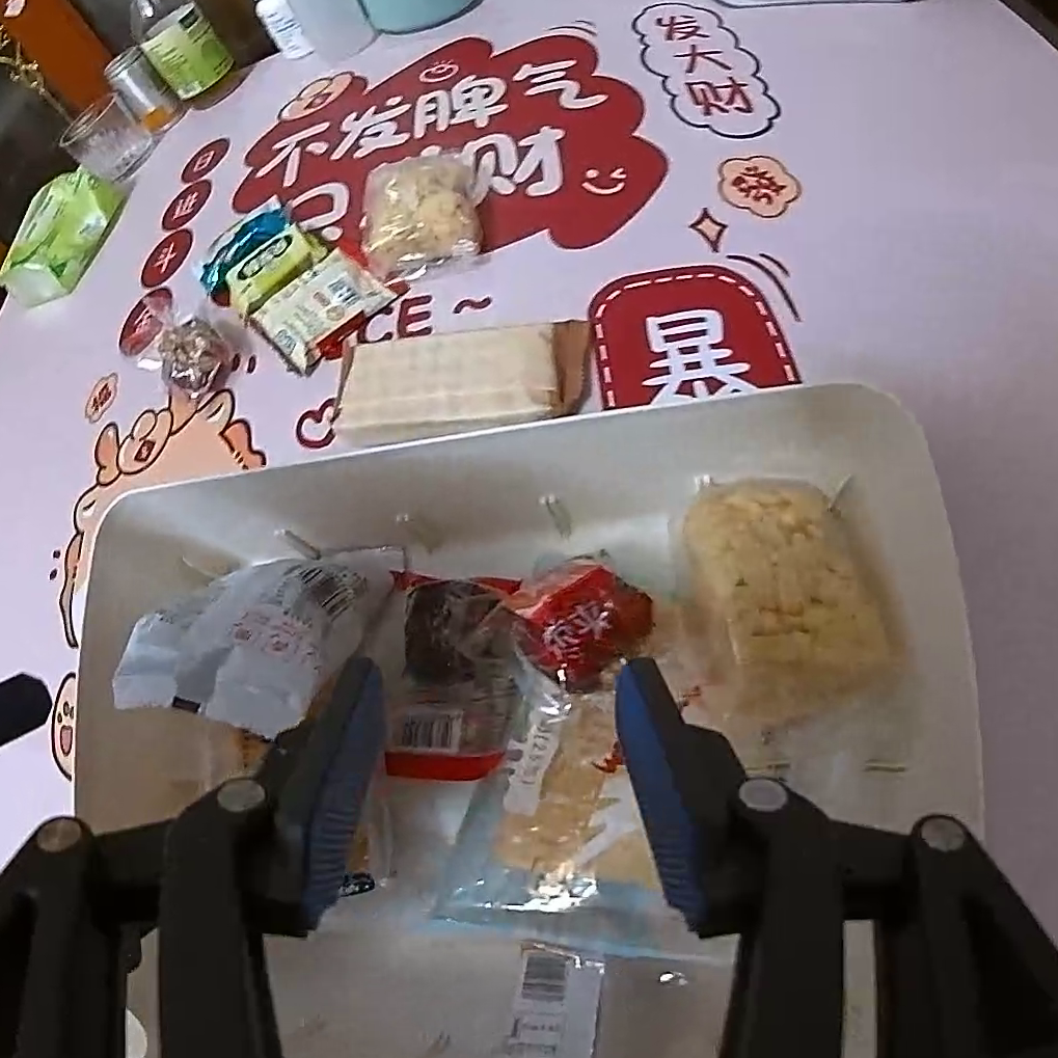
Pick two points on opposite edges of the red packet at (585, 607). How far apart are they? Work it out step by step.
Physical span ≈ 4.0 cm
Edges: (529, 661), (618, 577)
Span in the image = √((618 − 529)² + (661 − 577)²) = 122 px
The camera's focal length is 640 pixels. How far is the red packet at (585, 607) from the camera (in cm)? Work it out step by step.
Distance from the camera = focal length × physical span ÷ span in the image = 640 × 4.0 ÷ 122 = 21.0 cm
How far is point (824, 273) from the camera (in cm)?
28.2
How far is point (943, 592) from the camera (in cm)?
14.9
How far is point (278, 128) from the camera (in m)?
0.470
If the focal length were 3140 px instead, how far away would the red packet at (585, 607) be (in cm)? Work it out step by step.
Distance from the camera = focal length × physical span ÷ span in the image = 3140 × 4.0 ÷ 122 = 103.0 cm
